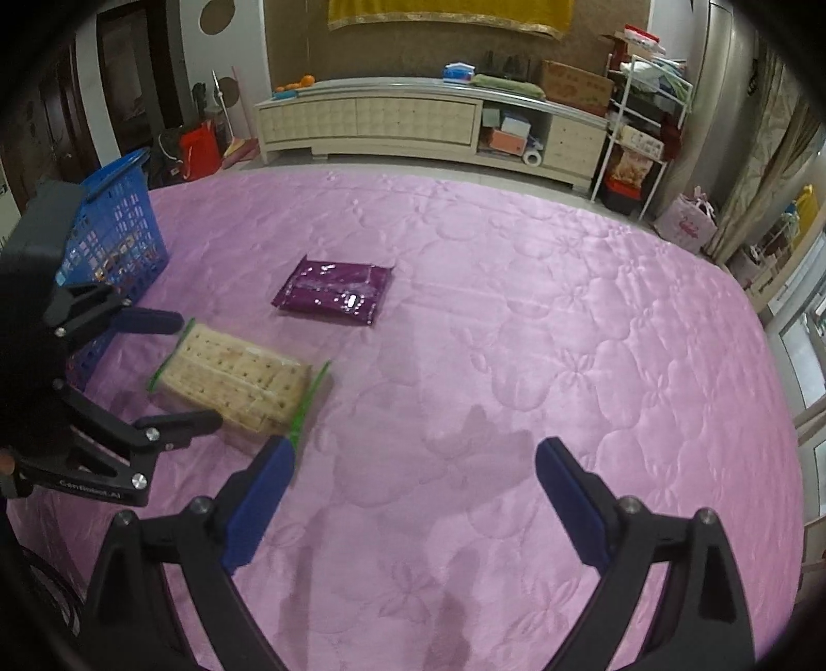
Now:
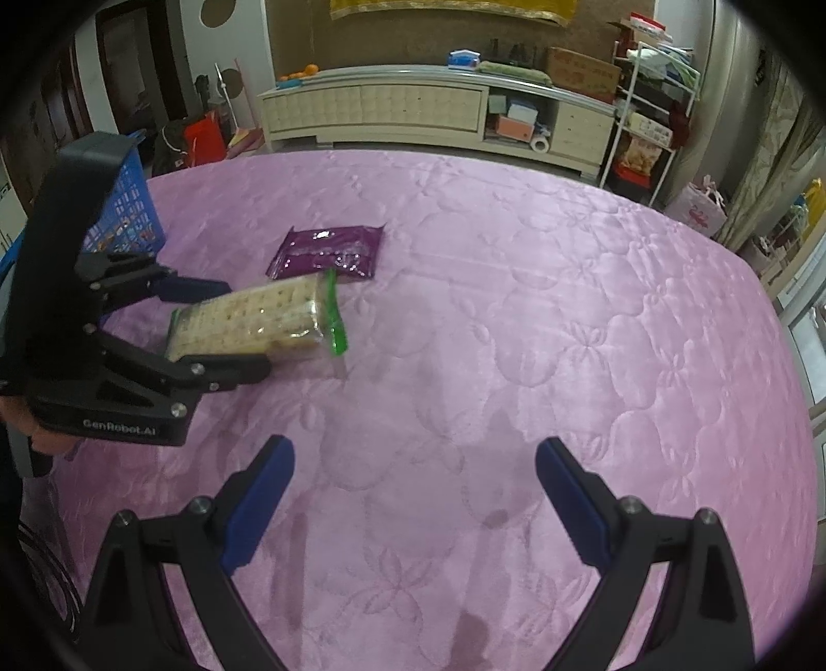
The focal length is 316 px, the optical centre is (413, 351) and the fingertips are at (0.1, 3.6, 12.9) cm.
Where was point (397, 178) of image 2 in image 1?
[397, 204]
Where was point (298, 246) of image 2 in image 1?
[307, 278]
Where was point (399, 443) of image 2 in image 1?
[408, 465]
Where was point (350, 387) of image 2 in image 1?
[360, 414]
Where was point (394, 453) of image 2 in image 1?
[403, 475]
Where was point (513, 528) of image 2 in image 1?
[509, 538]
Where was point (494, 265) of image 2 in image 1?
[491, 294]
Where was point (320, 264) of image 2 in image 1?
[325, 302]
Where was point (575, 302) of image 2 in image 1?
[566, 329]
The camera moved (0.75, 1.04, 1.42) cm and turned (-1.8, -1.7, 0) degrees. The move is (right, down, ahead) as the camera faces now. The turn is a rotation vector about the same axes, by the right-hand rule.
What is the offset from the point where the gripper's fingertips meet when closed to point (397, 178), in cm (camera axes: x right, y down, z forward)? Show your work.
Same point in image 1: (397, 204)
Lens distortion: too large to triangulate
Estimated depth ≈ 26.6 cm
Right of the camera ≈ -1.5 cm
Down from the camera ≈ -16.3 cm
Offset = (right, down, depth) − fingertips = (-1.5, -16.3, 26.6) − (0.1, 3.6, 12.9) = (-1.6, -19.9, 13.7) cm
Between the fingers? no
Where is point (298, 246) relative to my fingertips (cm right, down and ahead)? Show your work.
Same point in image 1: (307, 278)
Lens distortion: too large to triangulate
Estimated depth ≈ 20.1 cm
Right of the camera ≈ -8.0 cm
Down from the camera ≈ -7.3 cm
Offset = (right, down, depth) − fingertips = (-8.0, -7.3, 20.1) − (0.1, 3.6, 12.9) = (-8.1, -10.9, 7.2) cm
Between the fingers? no
